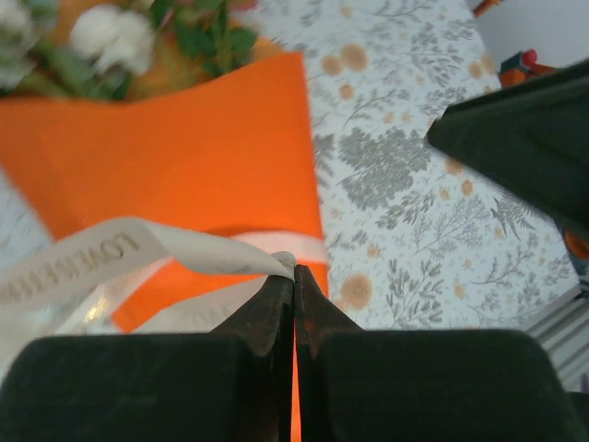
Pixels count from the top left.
- the depth at the surface at [412, 323]? Tell me briefly.
- About 45.8 cm.
- How far away from the viewer does the surface at [389, 227] sit? Answer in a sentence.
- Its depth is about 46.9 cm.
- Range to the surface at [412, 180]? Answer in a sentence.
- It's 49.6 cm away.
- Tell me which of the surface at [514, 263] and the surface at [28, 43] sits nearer to the lens. Tell me briefly.
- The surface at [28, 43].
- What depth does the camera see the surface at [434, 258] at? Answer in a sentence.
- I'd estimate 48.8 cm.
- The surface at [515, 262] is less than 88 cm from camera, true? Write 1 for yes and 0 for no.
- 1
- Distance of the surface at [514, 263] relative to the surface at [515, 262]? Tell me briefly.
- About 0.5 cm apart.
- Please determine how far apart the surface at [412, 323] and the surface at [389, 227] are. Answer in a sentence.
- I'd say 12.0 cm.
